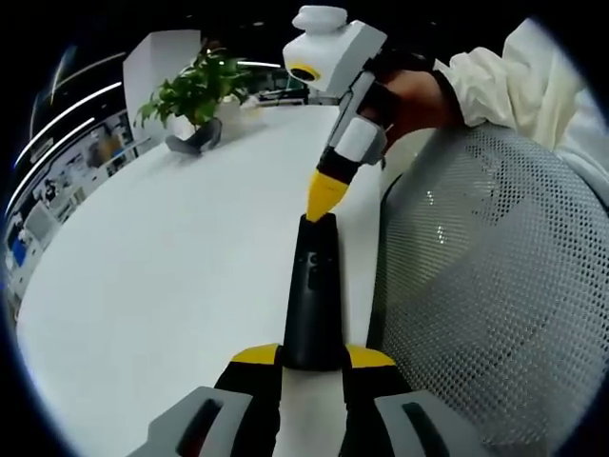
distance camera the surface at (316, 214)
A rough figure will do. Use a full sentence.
In this image, the depth of the surface at (316, 214) is roughly 173 mm.
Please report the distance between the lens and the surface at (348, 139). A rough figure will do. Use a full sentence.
The camera's distance to the surface at (348, 139) comes out to 122 mm.
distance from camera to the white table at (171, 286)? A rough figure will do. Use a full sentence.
The camera's distance to the white table at (171, 286) comes out to 167 mm.
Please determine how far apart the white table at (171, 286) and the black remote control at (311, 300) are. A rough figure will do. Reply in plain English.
Straight-line distance, the white table at (171, 286) to the black remote control at (311, 300): 148 mm.
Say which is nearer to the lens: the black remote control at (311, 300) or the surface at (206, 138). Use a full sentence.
Between the black remote control at (311, 300) and the surface at (206, 138), the lens is nearest to the black remote control at (311, 300).
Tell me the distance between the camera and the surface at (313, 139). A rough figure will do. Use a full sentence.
The surface at (313, 139) lies at roughly 474 mm from the camera.
